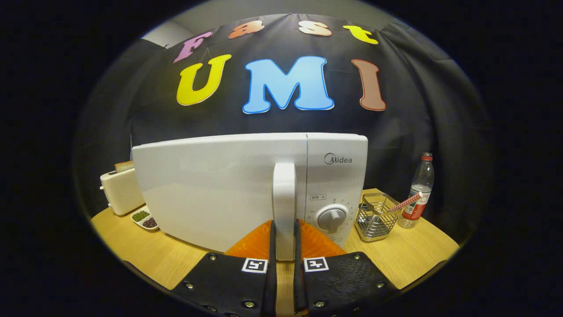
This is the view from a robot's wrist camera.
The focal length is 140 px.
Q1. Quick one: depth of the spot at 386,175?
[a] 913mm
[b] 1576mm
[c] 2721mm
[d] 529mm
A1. d

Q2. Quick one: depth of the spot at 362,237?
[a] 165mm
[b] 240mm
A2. b

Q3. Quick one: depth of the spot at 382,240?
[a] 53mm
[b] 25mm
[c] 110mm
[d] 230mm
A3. d

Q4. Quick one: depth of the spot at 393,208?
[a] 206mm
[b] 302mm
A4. a

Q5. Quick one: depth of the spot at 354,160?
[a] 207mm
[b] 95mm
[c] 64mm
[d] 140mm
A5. d

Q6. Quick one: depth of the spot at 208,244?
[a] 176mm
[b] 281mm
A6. a

